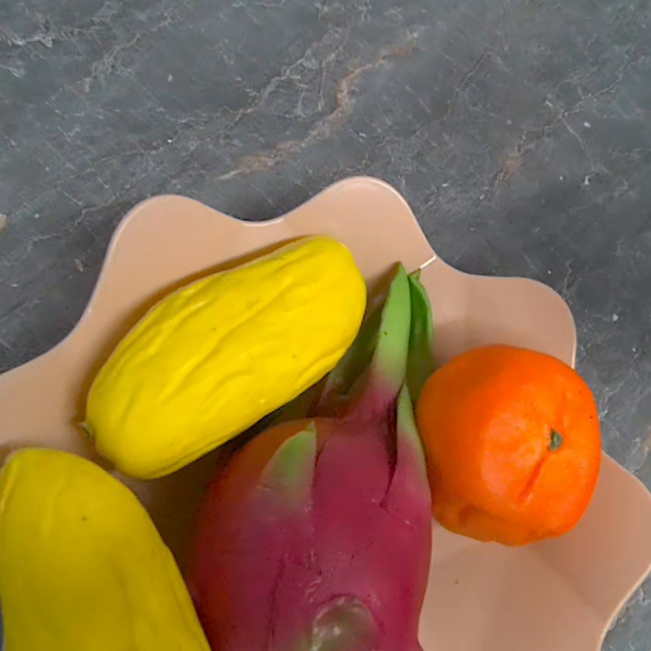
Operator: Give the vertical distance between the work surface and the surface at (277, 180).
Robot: about 0.0 centimeters
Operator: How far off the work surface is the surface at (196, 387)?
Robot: about 7.3 centimeters
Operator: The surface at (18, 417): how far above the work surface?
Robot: about 6.0 centimeters
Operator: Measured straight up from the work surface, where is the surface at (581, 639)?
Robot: about 4.9 centimeters
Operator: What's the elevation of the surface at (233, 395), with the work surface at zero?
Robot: about 7.1 centimeters
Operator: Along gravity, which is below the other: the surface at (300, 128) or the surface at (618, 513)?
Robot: the surface at (300, 128)
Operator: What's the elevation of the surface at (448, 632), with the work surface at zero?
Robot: about 1.7 centimeters
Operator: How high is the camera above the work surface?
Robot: about 29.0 centimeters
